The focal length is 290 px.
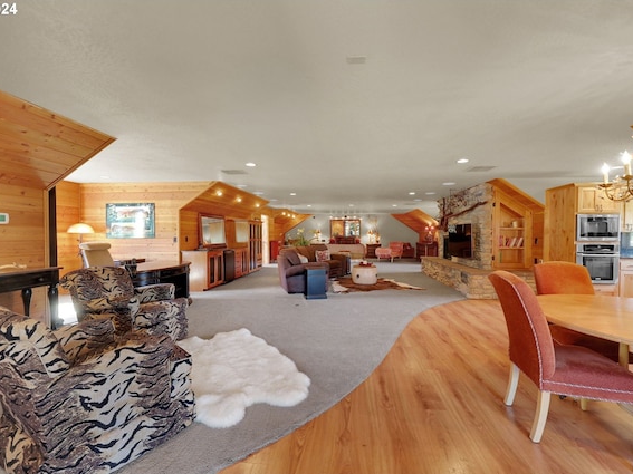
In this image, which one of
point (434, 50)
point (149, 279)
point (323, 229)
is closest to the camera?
point (434, 50)

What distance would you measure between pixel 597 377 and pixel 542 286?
134cm

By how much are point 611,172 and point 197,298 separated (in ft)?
27.8

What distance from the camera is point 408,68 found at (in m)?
1.96

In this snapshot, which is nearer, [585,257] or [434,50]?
[434,50]

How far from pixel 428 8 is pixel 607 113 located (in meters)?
2.50

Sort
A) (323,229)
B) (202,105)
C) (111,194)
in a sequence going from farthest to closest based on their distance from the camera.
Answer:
1. (323,229)
2. (111,194)
3. (202,105)

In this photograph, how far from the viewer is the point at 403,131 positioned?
3177 mm

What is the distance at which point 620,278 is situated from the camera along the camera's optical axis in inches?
188

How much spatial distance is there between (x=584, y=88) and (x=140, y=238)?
7527mm

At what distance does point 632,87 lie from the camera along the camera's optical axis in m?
2.15

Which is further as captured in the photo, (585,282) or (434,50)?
(585,282)

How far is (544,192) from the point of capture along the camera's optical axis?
5.69 meters

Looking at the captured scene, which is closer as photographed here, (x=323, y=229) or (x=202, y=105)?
(x=202, y=105)

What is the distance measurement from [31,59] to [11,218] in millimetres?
2979

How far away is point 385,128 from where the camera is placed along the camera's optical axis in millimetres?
3111

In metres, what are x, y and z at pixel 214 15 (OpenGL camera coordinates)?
(-0.52, 1.15, -1.49)

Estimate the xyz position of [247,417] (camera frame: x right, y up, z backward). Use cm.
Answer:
(-49, -129, -206)

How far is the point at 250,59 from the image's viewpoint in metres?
1.88

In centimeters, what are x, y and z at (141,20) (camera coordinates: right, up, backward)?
(-92, 114, -153)

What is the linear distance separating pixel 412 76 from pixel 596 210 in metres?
4.92

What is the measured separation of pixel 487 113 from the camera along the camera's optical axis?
269cm

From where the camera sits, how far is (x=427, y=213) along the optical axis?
42.4ft
